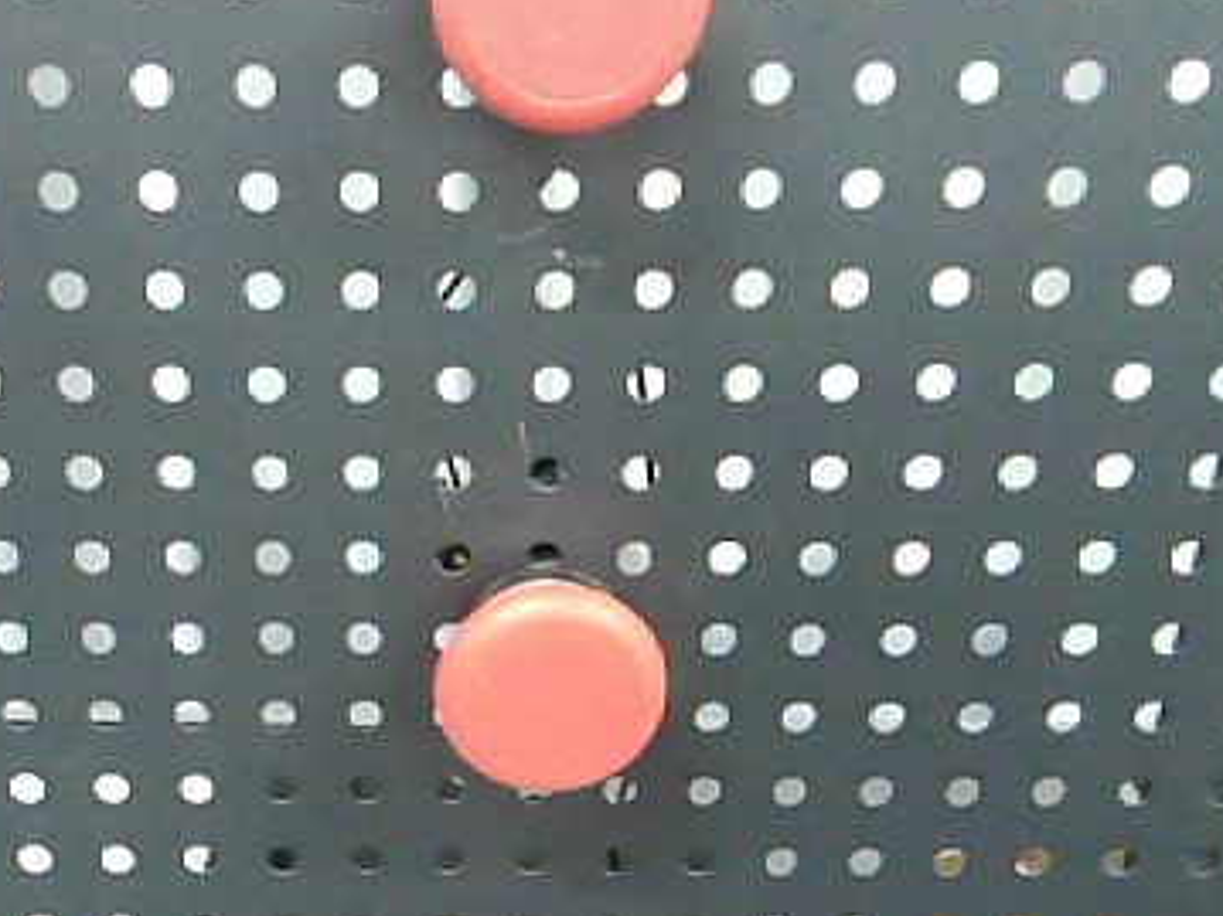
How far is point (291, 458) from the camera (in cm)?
28.4
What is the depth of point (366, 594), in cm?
29.7
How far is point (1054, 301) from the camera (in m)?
0.272
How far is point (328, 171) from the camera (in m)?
0.263
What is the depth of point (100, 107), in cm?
26.0
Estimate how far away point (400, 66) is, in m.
0.257
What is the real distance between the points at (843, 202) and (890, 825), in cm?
11.8
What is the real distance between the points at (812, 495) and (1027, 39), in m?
0.077
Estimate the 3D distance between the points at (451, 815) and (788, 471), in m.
0.089
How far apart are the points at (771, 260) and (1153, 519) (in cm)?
8.3
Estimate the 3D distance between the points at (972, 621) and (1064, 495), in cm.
2.6
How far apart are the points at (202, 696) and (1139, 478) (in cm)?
16.7
